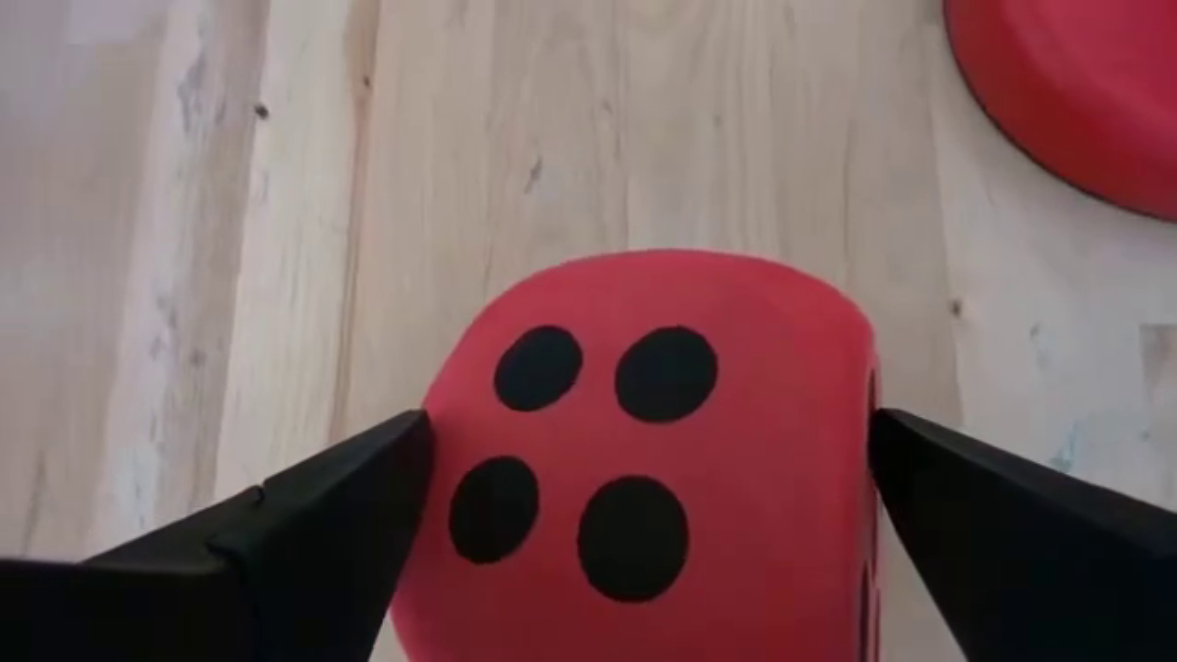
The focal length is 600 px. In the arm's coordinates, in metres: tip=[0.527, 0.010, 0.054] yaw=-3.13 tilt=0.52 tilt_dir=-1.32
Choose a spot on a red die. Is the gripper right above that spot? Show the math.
Red die: pixel (648, 526)
Going straight down, the gripper lands at: (655, 436)
Offset right in the image ≈ 0.000 m
Offset up in the image ≈ -0.013 m
Image right, in the arm's axes = (cos(yaw), sin(yaw)) = (cos(-3.13), sin(-3.13)) = (-1.000, -0.012)
Image up, in the arm's axes = (-sin(yaw), cos(yaw)) = (0.012, -1.000)
Move = offset right × image right + offset up × image up = 0.000 × (-1.000, -0.012) + (-0.013) × (0.012, -1.000) = (0.000, 0.013) m
Target = tip + move = (0.527, 0.010) + (0.000, 0.013) = (0.527, 0.023) m
Distance to move = √(0.000² + 0.013²) = 0.013 m
Lined up (within 0.02 m)? 0.013 < 0.02, so yes
